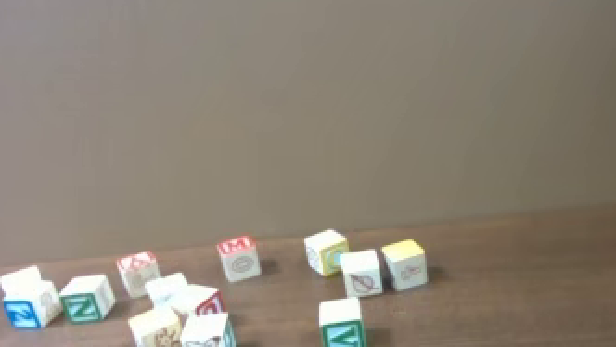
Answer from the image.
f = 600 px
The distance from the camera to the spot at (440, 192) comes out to 0.621 m.
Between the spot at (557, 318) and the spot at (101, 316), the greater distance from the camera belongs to the spot at (101, 316).
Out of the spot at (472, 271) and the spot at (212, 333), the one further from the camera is the spot at (472, 271).
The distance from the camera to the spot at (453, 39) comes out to 0.567 m.
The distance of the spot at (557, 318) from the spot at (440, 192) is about 0.222 m.
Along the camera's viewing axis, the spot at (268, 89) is 0.608 m out.
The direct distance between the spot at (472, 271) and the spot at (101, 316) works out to 0.328 m.
